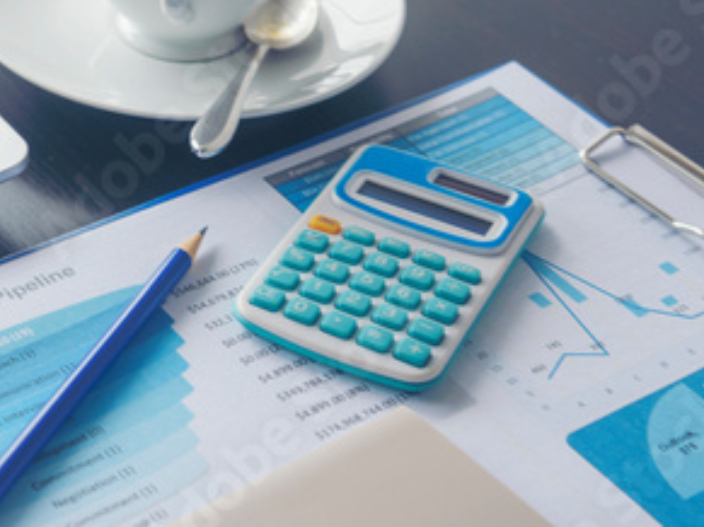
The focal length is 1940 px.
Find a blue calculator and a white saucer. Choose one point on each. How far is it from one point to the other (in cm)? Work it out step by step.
Blue calculator: pixel (390, 267), depth ≈ 53.9 cm
White saucer: pixel (117, 76), depth ≈ 60.3 cm
Difference across the image ≈ 9.6 cm
Depth difference = 60.3 - 53.9 = 6.4 cm
Straight-line distance = sqrt(difference across the image^2 + depth difference^2) = sqrt(9.6^2 + 6.4^2) = 11.5 cm
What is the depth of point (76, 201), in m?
0.573
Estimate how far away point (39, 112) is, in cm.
60.5
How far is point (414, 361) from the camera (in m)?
0.517
